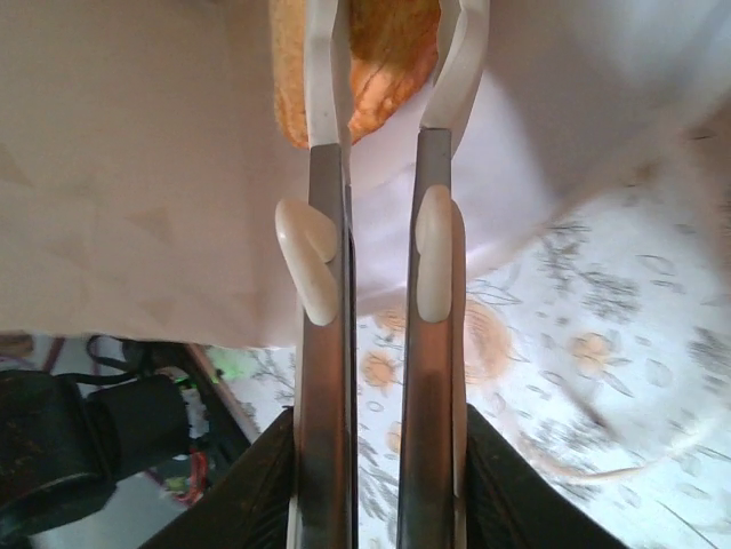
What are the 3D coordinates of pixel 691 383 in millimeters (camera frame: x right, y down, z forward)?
(110, 36, 149)

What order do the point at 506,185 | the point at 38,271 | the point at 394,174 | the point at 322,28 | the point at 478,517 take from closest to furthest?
the point at 478,517 → the point at 322,28 → the point at 38,271 → the point at 506,185 → the point at 394,174

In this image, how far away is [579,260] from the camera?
6.60 inches

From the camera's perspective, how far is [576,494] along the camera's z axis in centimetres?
17.7

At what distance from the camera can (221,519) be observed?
0.187ft

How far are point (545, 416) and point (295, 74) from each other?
16.2 centimetres

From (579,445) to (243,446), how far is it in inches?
8.79

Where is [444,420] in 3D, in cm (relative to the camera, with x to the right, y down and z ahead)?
(1.3, 2.4, 7.7)

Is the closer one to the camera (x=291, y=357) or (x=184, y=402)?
(x=291, y=357)

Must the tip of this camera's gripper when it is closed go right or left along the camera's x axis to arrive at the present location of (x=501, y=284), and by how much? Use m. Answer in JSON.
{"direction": "right", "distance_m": 0.055}

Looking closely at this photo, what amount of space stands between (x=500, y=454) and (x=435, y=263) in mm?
34

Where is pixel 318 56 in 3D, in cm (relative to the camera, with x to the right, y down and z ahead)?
(-1.1, -5.1, 10.1)

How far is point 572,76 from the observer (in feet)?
0.532

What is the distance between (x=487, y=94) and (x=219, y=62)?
0.166m

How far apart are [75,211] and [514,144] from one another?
0.531 ft

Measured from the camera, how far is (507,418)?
0.630 ft

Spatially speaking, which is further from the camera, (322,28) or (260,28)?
(260,28)

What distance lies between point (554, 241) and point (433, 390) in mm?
118

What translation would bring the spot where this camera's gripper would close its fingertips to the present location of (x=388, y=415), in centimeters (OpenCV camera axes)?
(0.9, 4.0, 13.7)

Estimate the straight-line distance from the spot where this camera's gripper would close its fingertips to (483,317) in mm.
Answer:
111

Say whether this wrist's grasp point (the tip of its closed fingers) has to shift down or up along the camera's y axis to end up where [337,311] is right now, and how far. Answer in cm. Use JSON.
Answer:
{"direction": "up", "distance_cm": 2.6}

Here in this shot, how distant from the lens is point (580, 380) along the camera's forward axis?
172 millimetres

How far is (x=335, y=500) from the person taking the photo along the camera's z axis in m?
0.074

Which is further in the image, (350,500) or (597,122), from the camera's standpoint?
(597,122)

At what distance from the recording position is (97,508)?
0.880 feet

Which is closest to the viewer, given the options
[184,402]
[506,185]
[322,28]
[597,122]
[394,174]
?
[322,28]

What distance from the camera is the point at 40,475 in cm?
22.8
